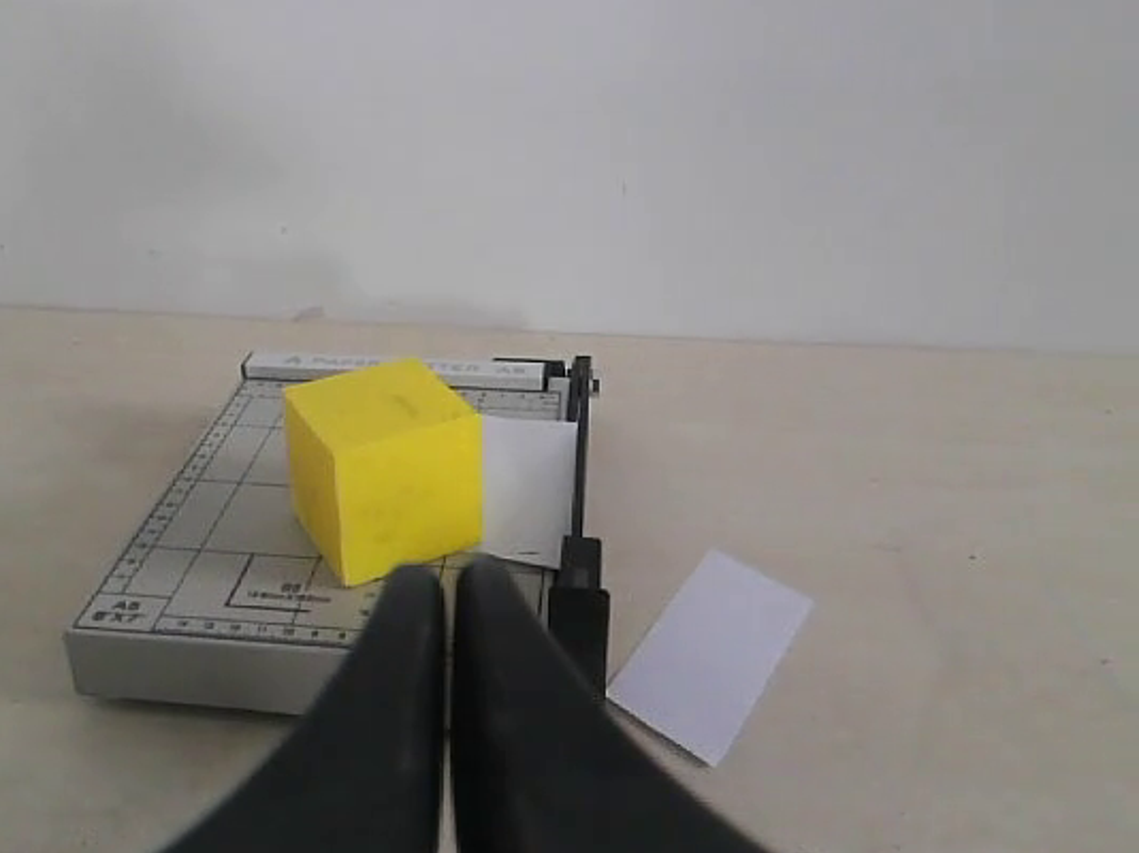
Query: is the white paper at [700, 668] thinner than 3 cm across
1. Yes
2. No
Result: 2
Query: camera to the white paper at [700, 668] distance pls
1. 23.2 cm
2. 41.7 cm
Result: 2
